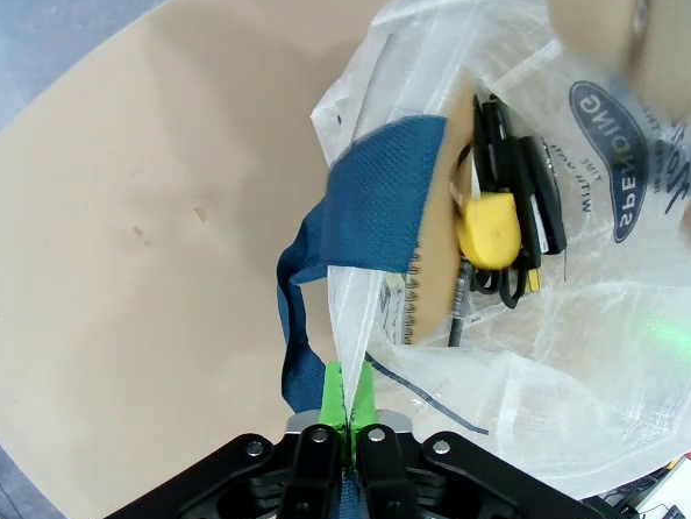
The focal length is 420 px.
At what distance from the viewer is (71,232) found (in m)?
0.332

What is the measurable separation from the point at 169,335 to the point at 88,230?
0.122 m

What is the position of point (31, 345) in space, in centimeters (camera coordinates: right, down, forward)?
(-32.0, 8.6, 34.0)

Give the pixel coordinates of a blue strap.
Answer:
[368, 200]

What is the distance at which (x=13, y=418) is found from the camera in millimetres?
346

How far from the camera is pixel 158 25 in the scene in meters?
0.315

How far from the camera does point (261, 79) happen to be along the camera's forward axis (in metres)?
0.339

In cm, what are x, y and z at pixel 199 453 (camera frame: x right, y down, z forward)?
(-14.9, 19.7, 38.1)

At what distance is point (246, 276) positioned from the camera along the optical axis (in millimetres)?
363

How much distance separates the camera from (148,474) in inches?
14.85

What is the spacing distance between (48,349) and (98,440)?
0.109m

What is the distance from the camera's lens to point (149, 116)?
329mm

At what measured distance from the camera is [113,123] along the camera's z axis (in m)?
0.324

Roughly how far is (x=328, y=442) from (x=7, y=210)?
0.406m

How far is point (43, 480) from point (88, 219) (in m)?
0.329
